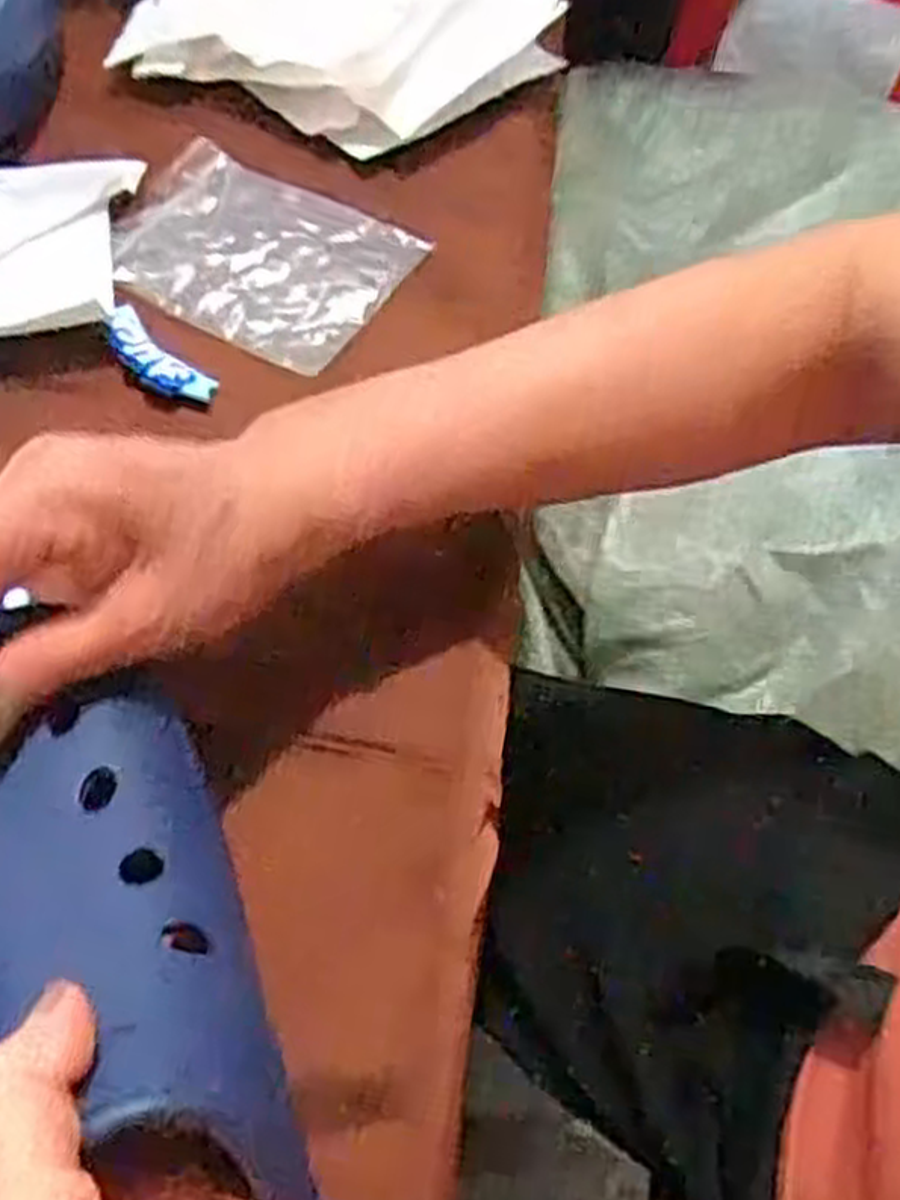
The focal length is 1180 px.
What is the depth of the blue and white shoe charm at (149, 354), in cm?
45.8
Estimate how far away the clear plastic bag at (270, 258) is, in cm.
48.5
